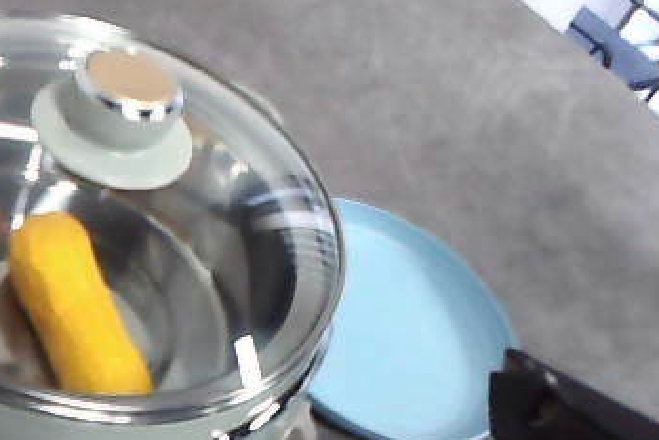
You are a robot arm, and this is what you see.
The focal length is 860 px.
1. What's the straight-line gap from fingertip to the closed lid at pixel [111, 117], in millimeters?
214 millimetres
